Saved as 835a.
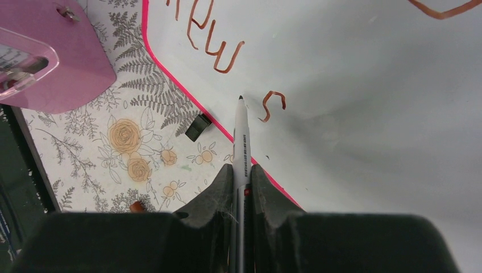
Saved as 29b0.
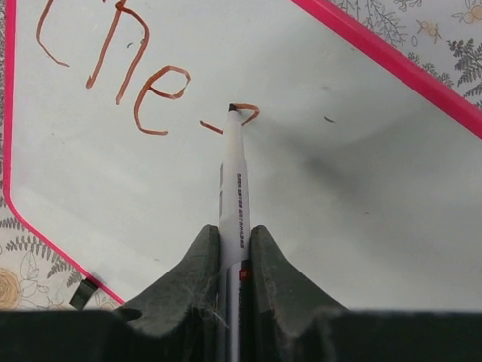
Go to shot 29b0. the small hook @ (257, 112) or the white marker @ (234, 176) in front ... The white marker
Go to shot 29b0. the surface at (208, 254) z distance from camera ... 11 cm
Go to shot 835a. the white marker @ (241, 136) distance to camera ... 14 cm
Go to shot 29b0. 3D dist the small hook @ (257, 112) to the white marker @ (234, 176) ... 4 cm
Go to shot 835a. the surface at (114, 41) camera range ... 27 cm
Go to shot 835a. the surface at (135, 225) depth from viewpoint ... 3 cm
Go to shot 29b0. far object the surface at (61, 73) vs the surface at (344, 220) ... The surface at (61, 73)
